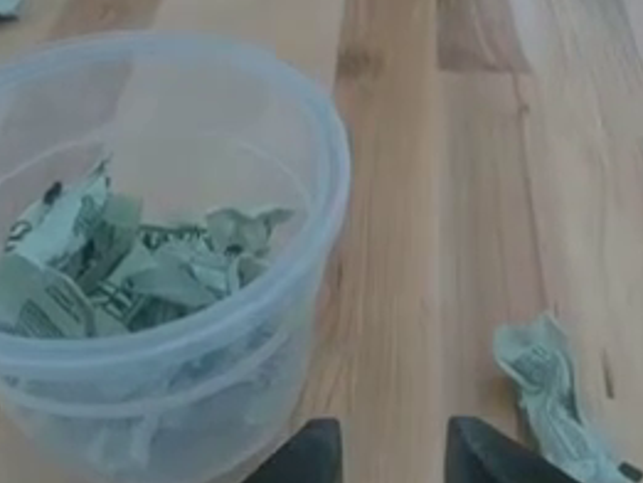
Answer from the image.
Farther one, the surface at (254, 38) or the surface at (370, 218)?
the surface at (254, 38)
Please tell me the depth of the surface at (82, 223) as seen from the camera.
7.6 in
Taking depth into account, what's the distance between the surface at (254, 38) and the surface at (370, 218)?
5.0 in
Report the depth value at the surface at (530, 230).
11.2 in
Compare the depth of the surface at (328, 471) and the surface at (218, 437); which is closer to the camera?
the surface at (328, 471)
